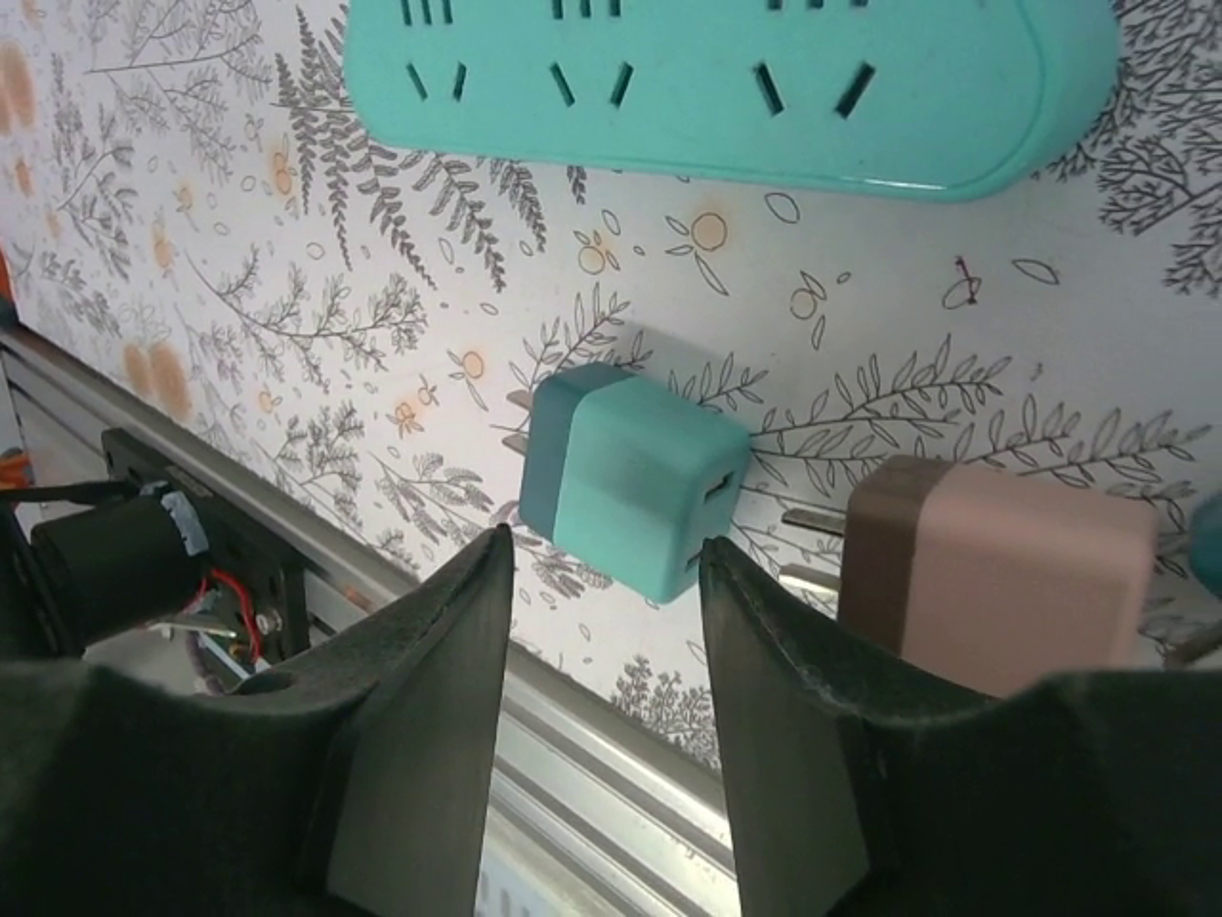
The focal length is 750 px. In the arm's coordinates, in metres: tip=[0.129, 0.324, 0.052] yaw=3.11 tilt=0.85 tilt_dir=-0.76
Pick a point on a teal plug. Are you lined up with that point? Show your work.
Teal plug: pixel (634, 472)
Going straight down, the gripper lands at: (650, 528)
Offset right in the image ≈ -0.003 m
Offset up in the image ≈ 0.012 m
Image right, in the arm's axes = (cos(yaw), sin(yaw)) = (cos(3.11), sin(3.11)) = (-1.000, 0.032)
Image up, in the arm's axes = (-sin(yaw), cos(yaw)) = (-0.032, -1.000)
Move = offset right · image right + offset up · image up = -0.003 · (-1.000, 0.032) + 0.012 · (-0.032, -1.000) = (0.003, -0.012) m
Target = tip + move = (0.129, 0.324) + (0.003, -0.012) = (0.132, 0.312) m
Distance to move = √(0.003² + (-0.012)²) = 0.012 m
Lined up (within 0.02 m)? 0.012 < 0.02, so yes
